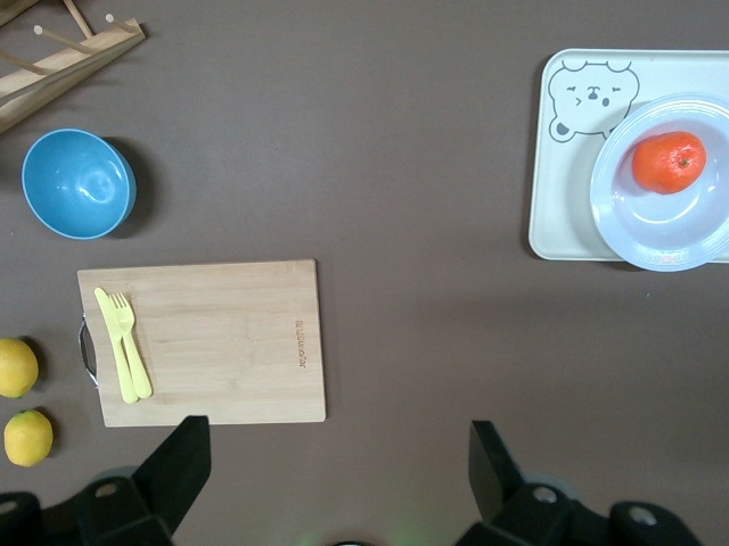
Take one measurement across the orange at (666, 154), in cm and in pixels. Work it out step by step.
Real span ≈ 7.3 cm
Opposite edges: (662, 134), (676, 191)
Span in the image = √((676 − 662)² + (191 − 134)²) = 59 px
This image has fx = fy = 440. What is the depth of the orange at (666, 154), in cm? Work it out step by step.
Depth = focal length × real span / span in the image = 440 × 7.3 / 59 = 54.4 cm
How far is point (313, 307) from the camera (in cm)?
60.9
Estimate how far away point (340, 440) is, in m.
0.663
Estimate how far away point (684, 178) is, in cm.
52.5
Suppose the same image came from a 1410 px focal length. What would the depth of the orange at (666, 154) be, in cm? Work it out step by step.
Depth = focal length × real span / span in the image = 1410 × 7.3 / 59 = 174.5 cm
